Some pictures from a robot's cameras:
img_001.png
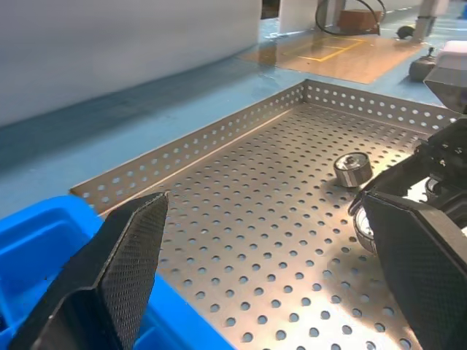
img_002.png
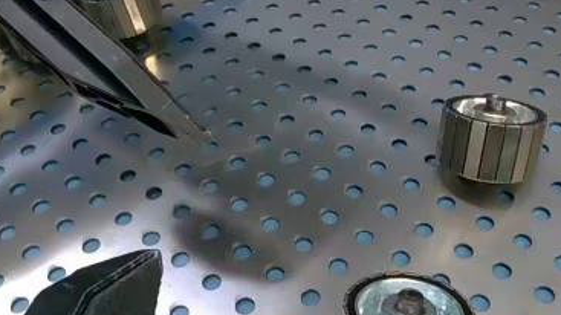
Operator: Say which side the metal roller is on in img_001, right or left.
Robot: right
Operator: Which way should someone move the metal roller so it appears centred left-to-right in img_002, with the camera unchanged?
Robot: left
